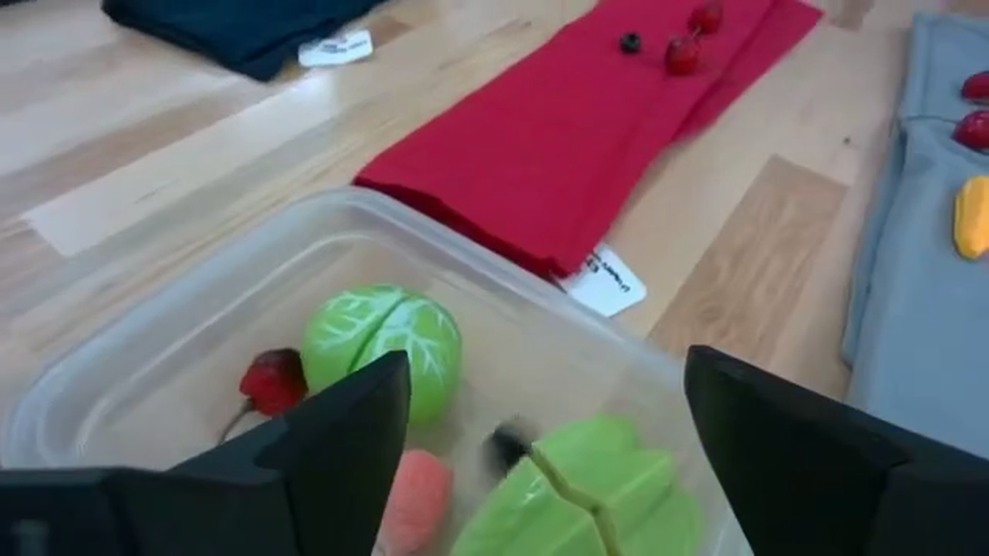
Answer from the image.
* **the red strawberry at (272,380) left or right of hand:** left
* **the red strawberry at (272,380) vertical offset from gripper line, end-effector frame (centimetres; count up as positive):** -3.2
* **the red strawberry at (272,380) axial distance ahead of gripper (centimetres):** 4.9
